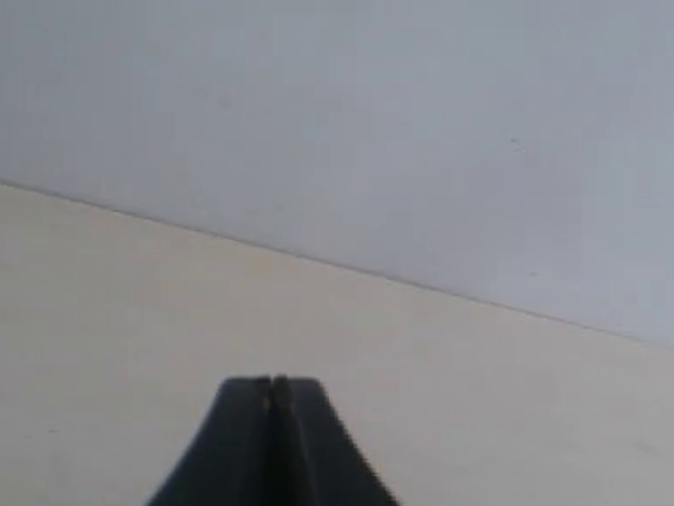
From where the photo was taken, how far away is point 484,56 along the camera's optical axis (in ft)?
2.072

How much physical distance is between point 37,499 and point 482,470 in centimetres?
31.5

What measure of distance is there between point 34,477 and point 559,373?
464 millimetres

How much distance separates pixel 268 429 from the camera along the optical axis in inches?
3.92

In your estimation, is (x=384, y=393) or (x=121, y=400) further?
(x=384, y=393)

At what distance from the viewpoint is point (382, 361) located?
68.1 cm

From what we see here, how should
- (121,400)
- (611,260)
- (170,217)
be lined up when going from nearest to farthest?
(121,400), (170,217), (611,260)

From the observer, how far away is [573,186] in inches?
28.69

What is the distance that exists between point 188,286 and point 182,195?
7.6 centimetres

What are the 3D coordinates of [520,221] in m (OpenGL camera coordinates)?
(0.155, 0.027, -0.747)

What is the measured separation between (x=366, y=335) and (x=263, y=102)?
8.08 inches

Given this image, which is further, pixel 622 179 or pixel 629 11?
pixel 622 179

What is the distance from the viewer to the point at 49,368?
53.8cm

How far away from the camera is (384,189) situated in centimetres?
70.3

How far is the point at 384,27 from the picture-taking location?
602 millimetres

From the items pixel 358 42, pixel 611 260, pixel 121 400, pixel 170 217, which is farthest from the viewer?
pixel 611 260

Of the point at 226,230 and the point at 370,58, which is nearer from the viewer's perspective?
the point at 370,58

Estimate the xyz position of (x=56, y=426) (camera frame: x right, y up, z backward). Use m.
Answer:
(-0.166, -0.103, -0.508)

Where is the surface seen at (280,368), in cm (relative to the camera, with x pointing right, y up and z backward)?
(-4.1, -8.4, -62.6)

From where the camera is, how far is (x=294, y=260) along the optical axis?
2.418 feet

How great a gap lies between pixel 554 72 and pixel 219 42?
0.249m

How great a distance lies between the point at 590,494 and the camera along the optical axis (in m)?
0.663

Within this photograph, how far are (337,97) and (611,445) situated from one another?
35.7 cm
